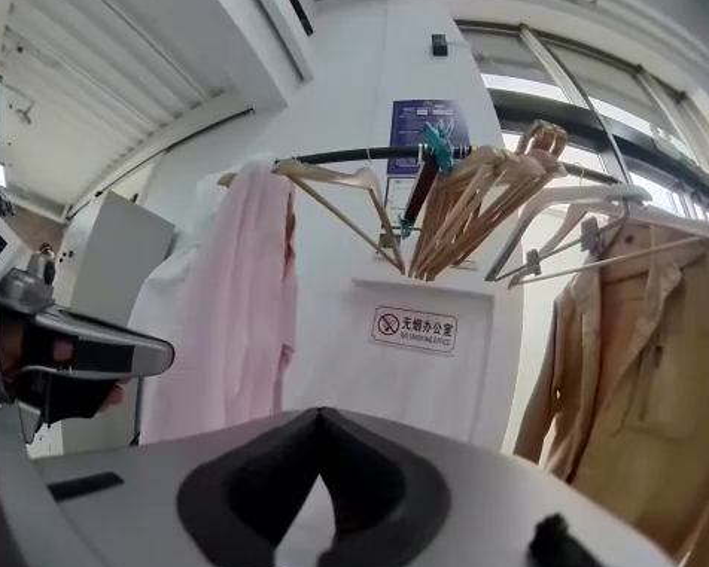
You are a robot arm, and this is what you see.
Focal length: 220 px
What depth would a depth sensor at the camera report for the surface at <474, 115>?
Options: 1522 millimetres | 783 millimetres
783 millimetres
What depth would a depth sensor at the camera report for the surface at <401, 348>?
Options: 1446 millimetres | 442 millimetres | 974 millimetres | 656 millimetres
656 millimetres
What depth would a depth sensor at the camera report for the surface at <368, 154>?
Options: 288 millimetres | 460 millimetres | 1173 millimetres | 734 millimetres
460 millimetres
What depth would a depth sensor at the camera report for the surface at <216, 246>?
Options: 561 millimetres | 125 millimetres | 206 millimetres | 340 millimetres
206 millimetres
